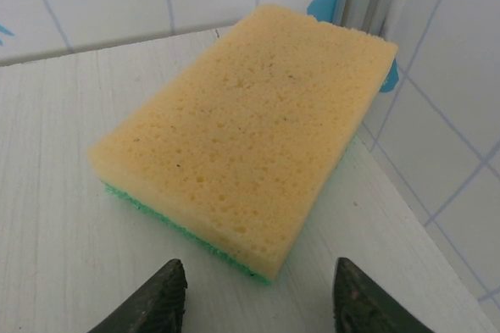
You're trying to reach the green underside. Move left or right?
Answer:
To line up with the green underside, the gripper must shift left.
